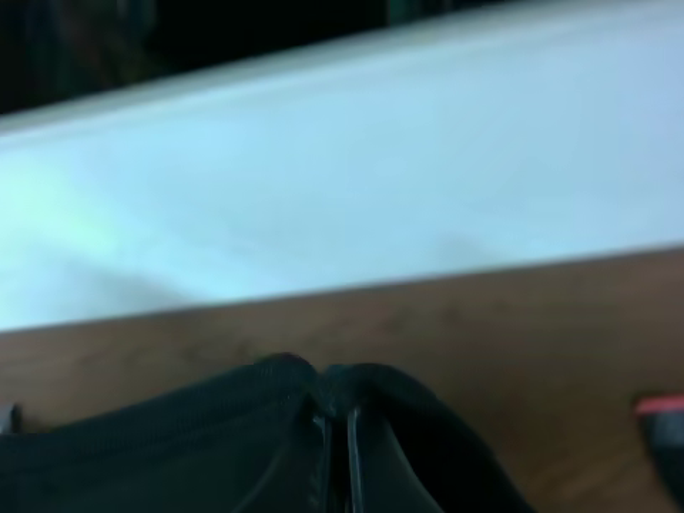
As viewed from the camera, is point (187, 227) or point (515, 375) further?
point (187, 227)

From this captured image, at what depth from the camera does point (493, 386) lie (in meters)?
0.608

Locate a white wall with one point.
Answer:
[345,185]

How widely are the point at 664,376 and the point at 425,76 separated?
47.1 cm

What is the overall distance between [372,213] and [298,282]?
19.1 centimetres

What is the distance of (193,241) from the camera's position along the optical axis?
731mm

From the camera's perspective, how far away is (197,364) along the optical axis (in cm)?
74.5

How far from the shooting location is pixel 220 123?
59.5 centimetres

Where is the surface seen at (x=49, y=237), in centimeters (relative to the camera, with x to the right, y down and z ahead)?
(-46.9, -3.1, 73.3)

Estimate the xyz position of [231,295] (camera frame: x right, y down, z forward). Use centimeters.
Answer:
(-19.4, 6.9, 81.2)

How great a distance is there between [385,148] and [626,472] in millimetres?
468

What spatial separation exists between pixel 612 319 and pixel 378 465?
691mm

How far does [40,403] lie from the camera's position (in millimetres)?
752

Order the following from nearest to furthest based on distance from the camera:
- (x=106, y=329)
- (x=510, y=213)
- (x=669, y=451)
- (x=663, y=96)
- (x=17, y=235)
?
(x=669, y=451), (x=663, y=96), (x=510, y=213), (x=17, y=235), (x=106, y=329)

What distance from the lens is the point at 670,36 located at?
0.509m

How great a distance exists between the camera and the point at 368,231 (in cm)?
70.6

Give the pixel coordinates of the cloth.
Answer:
(217, 442)

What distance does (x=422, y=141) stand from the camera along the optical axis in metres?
0.604

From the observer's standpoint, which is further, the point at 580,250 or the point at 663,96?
the point at 580,250
